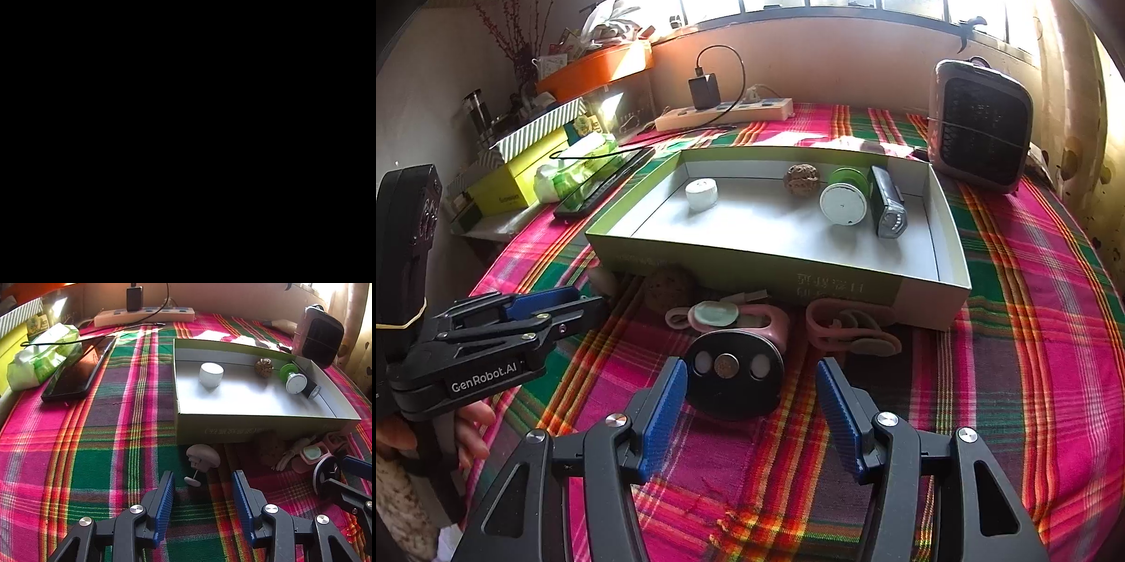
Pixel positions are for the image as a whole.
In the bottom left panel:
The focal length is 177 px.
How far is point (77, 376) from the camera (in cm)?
17.9
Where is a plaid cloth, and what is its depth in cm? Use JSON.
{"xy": [89, 459], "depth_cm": 12.4}
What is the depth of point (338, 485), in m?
0.10
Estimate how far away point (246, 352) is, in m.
0.23
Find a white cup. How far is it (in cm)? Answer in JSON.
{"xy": [211, 374], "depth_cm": 18.9}
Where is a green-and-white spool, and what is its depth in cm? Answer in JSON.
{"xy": [292, 378], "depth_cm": 20.5}
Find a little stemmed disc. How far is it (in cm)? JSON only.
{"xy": [193, 480], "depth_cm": 11.9}
